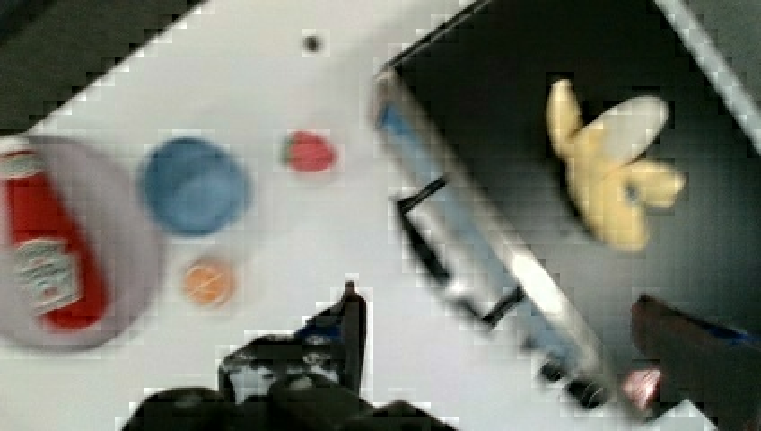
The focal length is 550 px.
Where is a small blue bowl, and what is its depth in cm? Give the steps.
Position in the image: (194, 176)
Edges: (156, 150), (228, 223)
Size in the image = sqrt((228 - 156)^2 + (223 - 150)^2) = 103 px
True size: about 10.5 cm
Depth = focal length * true size / size in the image = 550 * 10.5 / 103 = 56.1 cm
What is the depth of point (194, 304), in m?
0.592
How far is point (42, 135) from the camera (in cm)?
58.7
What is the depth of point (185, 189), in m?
0.583
